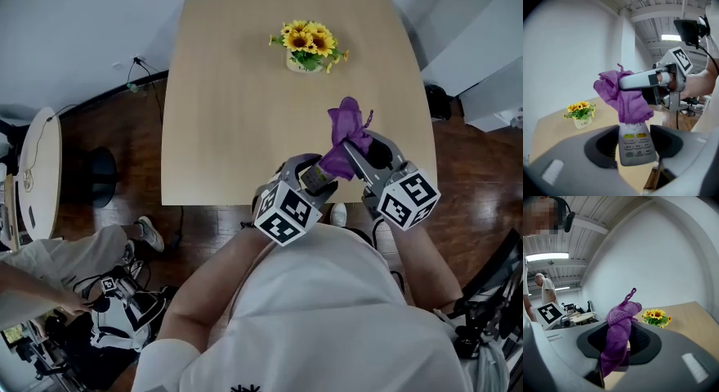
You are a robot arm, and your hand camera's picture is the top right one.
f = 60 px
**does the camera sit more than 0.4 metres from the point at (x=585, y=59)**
yes

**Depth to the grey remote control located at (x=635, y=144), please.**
0.062 metres

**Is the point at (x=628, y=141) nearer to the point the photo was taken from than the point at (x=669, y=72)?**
yes

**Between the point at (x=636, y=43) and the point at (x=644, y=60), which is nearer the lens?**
the point at (x=636, y=43)

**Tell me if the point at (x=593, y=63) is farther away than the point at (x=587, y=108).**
yes

